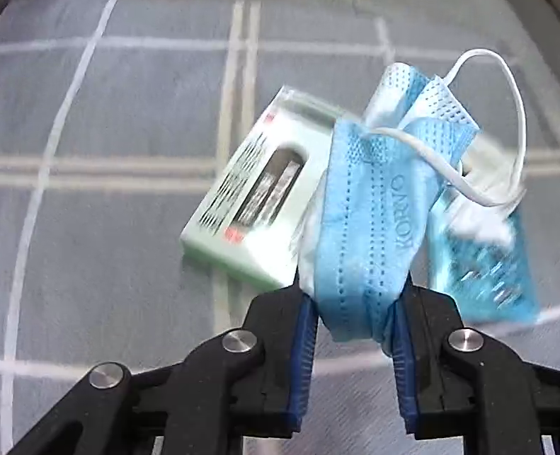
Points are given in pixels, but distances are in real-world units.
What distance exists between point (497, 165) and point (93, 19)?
0.34 metres

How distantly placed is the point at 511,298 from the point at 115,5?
1.234 feet

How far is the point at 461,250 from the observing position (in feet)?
0.78

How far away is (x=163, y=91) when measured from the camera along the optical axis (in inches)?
11.22

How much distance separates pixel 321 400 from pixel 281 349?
131mm

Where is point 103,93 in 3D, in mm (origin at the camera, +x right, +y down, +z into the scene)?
(-126, -87, 277)

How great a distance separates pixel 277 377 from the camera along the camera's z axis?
0.08 meters

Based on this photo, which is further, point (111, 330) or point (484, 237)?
point (484, 237)

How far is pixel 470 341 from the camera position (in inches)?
3.01

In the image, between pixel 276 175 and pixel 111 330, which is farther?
pixel 276 175

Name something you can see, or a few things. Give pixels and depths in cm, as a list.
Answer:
- crumpled blue face mask (381,202): 10.7 cm
- blue blister pack (490,277): 22.9 cm
- grey checked cloth (76,146): 25.4 cm
- green medicine box (253,202): 23.1 cm

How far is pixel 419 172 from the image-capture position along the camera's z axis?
110 millimetres

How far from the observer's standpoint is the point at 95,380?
0.07m

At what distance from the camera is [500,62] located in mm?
352

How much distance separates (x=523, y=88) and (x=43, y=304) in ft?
1.33

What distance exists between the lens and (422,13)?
78.6 centimetres

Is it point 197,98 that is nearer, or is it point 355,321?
point 355,321

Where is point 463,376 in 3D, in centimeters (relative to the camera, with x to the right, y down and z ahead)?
(3.2, 2.9, 7.2)
